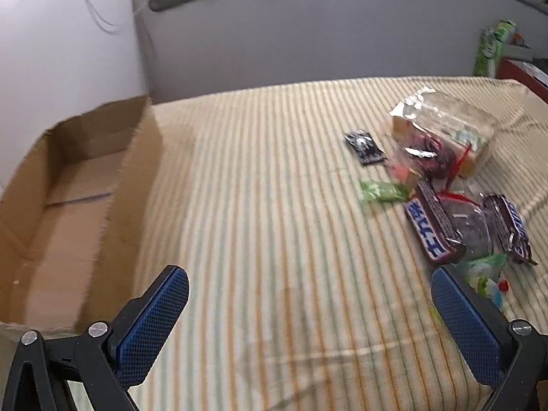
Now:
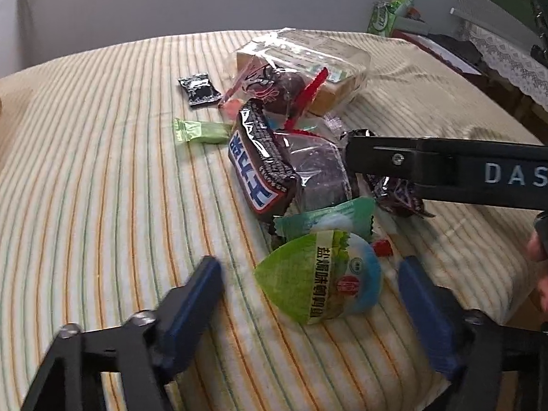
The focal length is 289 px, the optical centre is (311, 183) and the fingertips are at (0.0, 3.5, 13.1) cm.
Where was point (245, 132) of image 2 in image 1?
[426, 203]
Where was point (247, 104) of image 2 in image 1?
[421, 177]
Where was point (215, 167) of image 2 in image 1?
[393, 222]
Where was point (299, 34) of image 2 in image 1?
[439, 98]
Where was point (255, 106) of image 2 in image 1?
[427, 179]
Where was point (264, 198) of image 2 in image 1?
[439, 252]
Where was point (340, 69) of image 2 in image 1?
[476, 136]
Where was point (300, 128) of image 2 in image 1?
[452, 191]
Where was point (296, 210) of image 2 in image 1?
[460, 262]
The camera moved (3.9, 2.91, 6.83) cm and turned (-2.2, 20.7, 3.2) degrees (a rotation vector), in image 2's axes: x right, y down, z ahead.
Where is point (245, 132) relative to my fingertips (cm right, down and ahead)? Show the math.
In image 1: (426, 203)
Lens distortion: too large to triangulate
Depth by eye ≈ 13.9 cm
Right of the camera = (x − centre x) × depth ÷ focal length = (245 − 311) × 13.9 ÷ 289 = -3.2 cm
Down from the camera = (y − centre y) × depth ÷ focal length = (132 − 183) × 13.9 ÷ 289 = -2.5 cm
From the fingertips = (right, down, depth) − fingertips = (-3.2, -2.5, 13.9) − (0.0, 3.5, 13.1) = (-3.2, -6.0, 0.8) cm
Between the fingers? no
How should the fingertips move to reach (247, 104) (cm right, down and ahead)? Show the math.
In image 1: (421, 177)
Lens distortion: too large to triangulate
Depth by eye ≈ 15.2 cm
Right of the camera ≈ -3.5 cm
Down from the camera ≈ -4.4 cm
From the fingertips = (right, down, depth) − fingertips = (-3.5, -4.4, 15.2) − (0.0, 3.5, 13.1) = (-3.5, -7.9, 2.1) cm
Between the fingers? no
